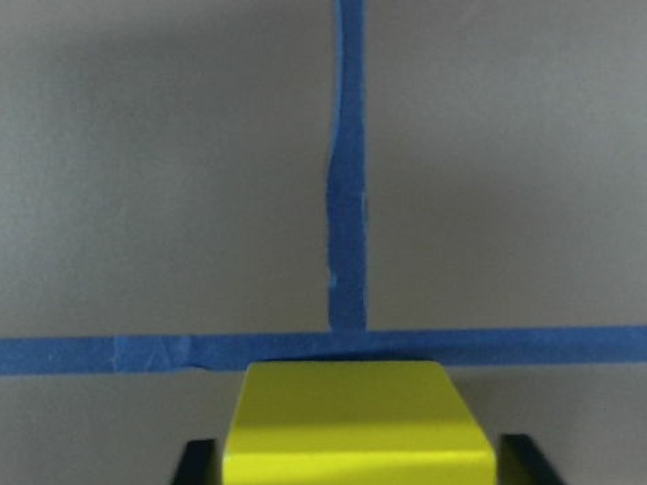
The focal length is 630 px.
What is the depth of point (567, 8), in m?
0.153
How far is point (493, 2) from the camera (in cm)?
15.3
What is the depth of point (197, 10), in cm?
15.3
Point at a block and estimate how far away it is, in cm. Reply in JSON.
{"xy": [359, 461], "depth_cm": 11.2}
